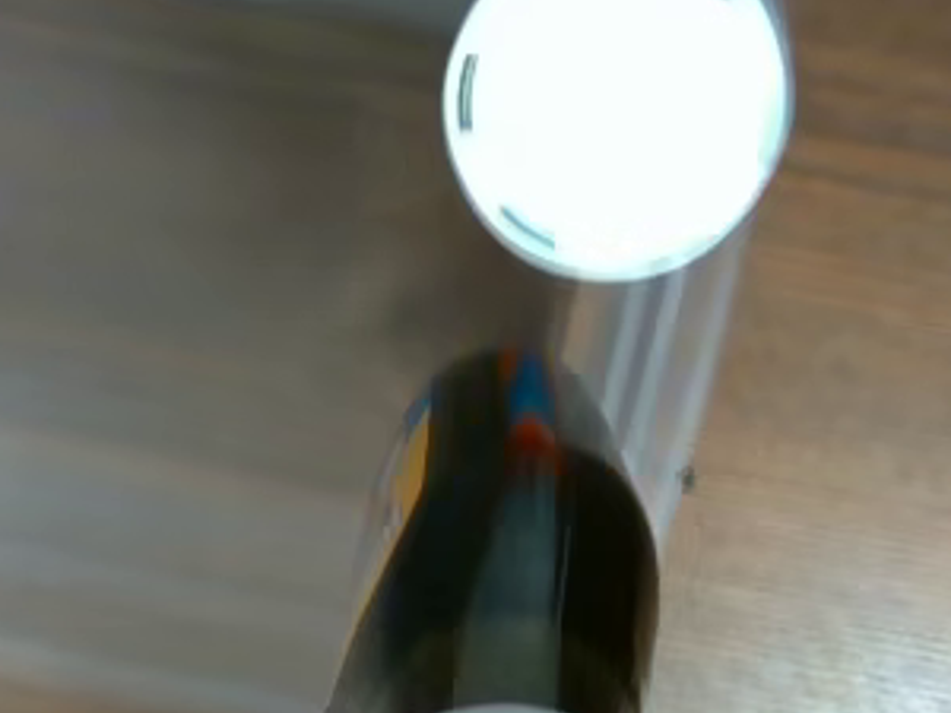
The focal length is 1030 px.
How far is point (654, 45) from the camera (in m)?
0.103
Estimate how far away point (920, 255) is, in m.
0.239
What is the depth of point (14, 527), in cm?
27.4
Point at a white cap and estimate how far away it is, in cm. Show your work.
Pixel: (619, 71)
Endpoints: (445, 101), (790, 101)
Size in the image = 790 − 445 = 345 px
Real size ≈ 3.5 cm
Distance from the camera = focal length × real size / size in the image = 1030 × 3.5 / 345 = 10.4 cm
